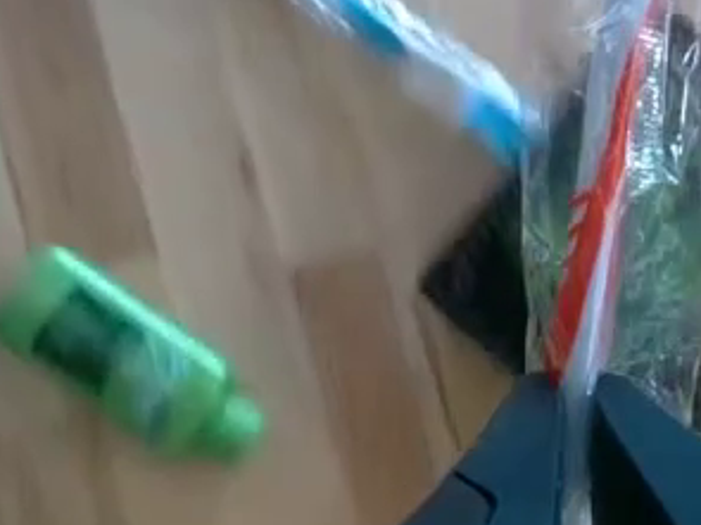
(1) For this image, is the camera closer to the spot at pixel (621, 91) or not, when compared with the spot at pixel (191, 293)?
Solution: yes
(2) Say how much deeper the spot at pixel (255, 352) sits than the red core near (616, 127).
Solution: In this image, the spot at pixel (255, 352) is behind the red core near (616, 127) by roughly 7.9 in.
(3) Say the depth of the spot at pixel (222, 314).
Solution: The estimated depth of the spot at pixel (222, 314) from the camera is 12.2 in.
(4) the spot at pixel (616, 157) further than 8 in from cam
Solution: no
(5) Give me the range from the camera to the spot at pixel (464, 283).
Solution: In this image, the depth of the spot at pixel (464, 283) is roughly 11.6 in.
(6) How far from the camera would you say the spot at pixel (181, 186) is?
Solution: The camera's distance to the spot at pixel (181, 186) comes out to 12.6 in.
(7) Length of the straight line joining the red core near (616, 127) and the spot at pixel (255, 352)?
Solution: The straight-line distance between the red core near (616, 127) and the spot at pixel (255, 352) is 8.7 in.
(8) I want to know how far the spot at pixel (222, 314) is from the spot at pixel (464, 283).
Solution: In the real scene, the spot at pixel (222, 314) and the spot at pixel (464, 283) are separated by 3.7 in, point to point.
